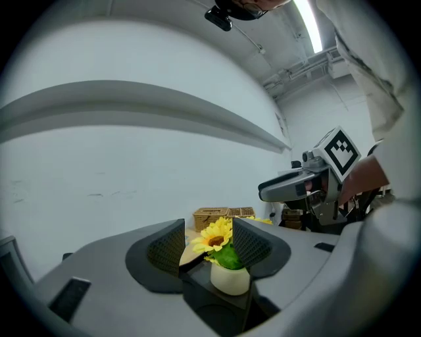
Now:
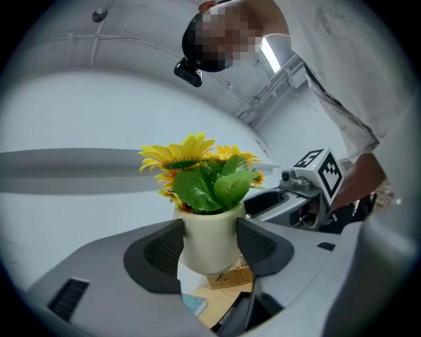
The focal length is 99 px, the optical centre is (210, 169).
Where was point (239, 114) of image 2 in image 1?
[266, 83]
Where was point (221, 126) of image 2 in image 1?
[243, 87]
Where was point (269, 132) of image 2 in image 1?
[292, 112]
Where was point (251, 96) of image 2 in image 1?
[283, 68]
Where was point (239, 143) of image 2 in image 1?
[258, 112]
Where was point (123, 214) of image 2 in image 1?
[130, 145]
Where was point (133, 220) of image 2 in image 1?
[139, 152]
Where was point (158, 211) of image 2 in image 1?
[164, 148]
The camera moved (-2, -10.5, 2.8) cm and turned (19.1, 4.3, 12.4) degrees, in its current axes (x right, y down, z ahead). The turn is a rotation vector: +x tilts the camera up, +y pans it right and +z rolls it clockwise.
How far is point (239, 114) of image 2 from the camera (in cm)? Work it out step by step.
Match in image 1: (266, 83)
Lens distortion: too large to triangulate
Depth by eye ~ 236.3 cm
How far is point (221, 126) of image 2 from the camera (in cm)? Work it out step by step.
Match in image 1: (243, 87)
Lens distortion: too large to triangulate
Depth by eye ~ 123.8 cm
